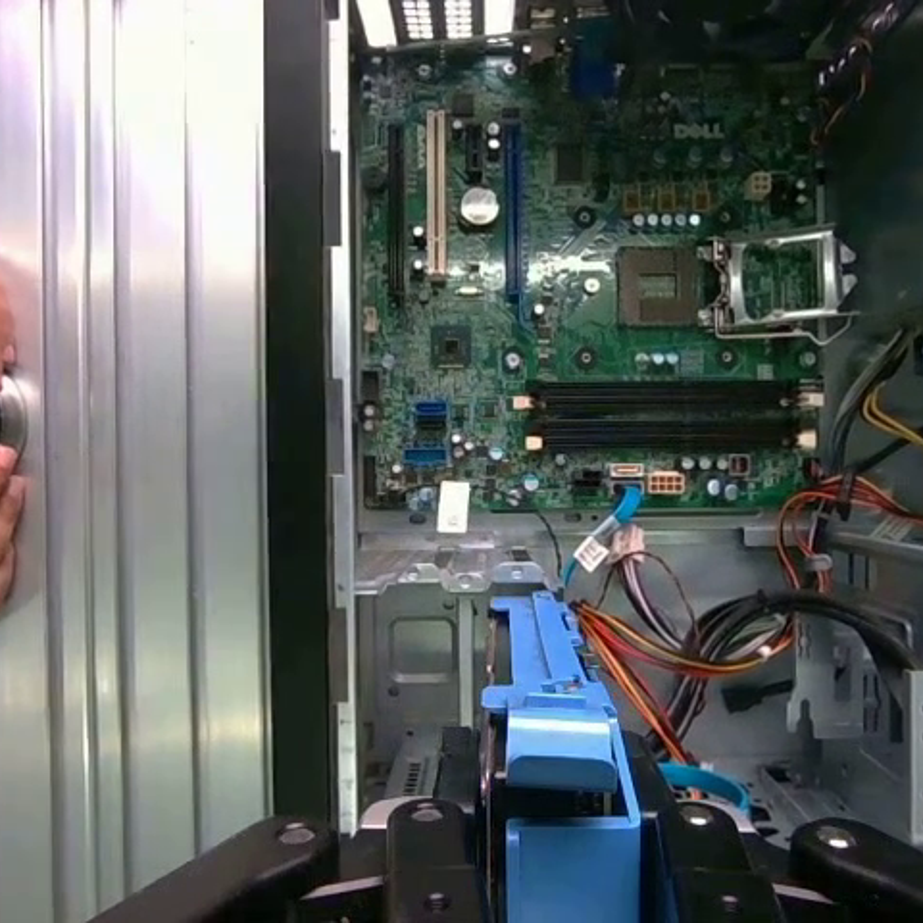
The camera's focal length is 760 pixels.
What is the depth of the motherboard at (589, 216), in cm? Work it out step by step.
True span ≈ 23.2 cm
Edges: (589, 56), (589, 506)
Apparent span = 506 − 56 = 450 px
Distance from the camera = focal length × true span / apparent span = 760 × 23.2 / 450 = 39.2 cm
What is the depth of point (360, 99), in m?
0.398
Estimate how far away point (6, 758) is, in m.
0.420
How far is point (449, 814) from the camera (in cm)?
11.0
